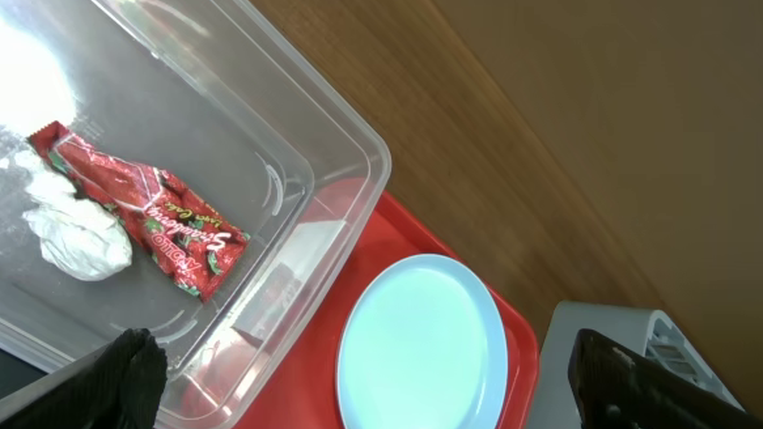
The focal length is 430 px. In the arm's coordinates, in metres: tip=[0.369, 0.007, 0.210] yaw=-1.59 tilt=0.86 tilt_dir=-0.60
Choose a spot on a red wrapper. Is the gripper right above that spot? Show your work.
Red wrapper: pixel (196, 245)
Spot straight below the gripper: (182, 316)
Offset right in the image: about 0.002 m
Offset up in the image: about 0.045 m
Image right, in the arm's axes = (cos(yaw), sin(yaw)) = (cos(-1.59), sin(-1.59)) = (-0.019, -1.000)
Image up, in the arm's axes = (-sin(yaw), cos(yaw)) = (1.000, -0.019)
Move = offset right * image right + offset up * image up = 0.002 * (-0.019, -1.000) + 0.045 * (1.000, -0.019) = (0.045, -0.003) m
Target = tip + move = (0.369, 0.007) + (0.045, -0.003) = (0.414, 0.004) m
Length of the move = sqrt(0.045^2 + (-0.003)^2) = 0.045 m
Lined up (within 0.02 m)? 0.045 >= 0.02, so no
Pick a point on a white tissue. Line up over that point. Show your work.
White tissue: pixel (85, 245)
Spot straight below the gripper: (182, 316)
Offset right in the image: about -0.059 m
Offset up in the image: about 0.038 m
Image right, in the arm's axes = (cos(yaw), sin(yaw)) = (cos(-1.59), sin(-1.59)) = (-0.019, -1.000)
Image up, in the arm's axes = (-sin(yaw), cos(yaw)) = (1.000, -0.019)
Move = offset right * image right + offset up * image up = -0.059 * (-0.019, -1.000) + 0.038 * (1.000, -0.019) = (0.039, 0.058) m
Target = tip + move = (0.369, 0.007) + (0.039, 0.058) = (0.408, 0.065) m
Length of the move = sqrt(0.039^2 + 0.058^2) = 0.070 m
Lined up already (within 0.02 m)? 0.070 >= 0.02, so no
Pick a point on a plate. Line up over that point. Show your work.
Plate: pixel (423, 364)
Spot straight below the gripper: (182, 316)
Offset right in the image: about 0.203 m
Offset up in the image: about -0.042 m
Image right, in the arm's axes = (cos(yaw), sin(yaw)) = (cos(-1.59), sin(-1.59)) = (-0.019, -1.000)
Image up, in the arm's axes = (-sin(yaw), cos(yaw)) = (1.000, -0.019)
Move = offset right * image right + offset up * image up = 0.203 * (-0.019, -1.000) + (-0.042) * (1.000, -0.019) = (-0.046, -0.202) m
Target = tip + move = (0.369, 0.007) + (-0.046, -0.202) = (0.323, -0.195) m
Length of the move = sqrt((-0.046)^2 + (-0.202)^2) = 0.207 m
Lined up already (within 0.02 m)? 0.207 >= 0.02, so no
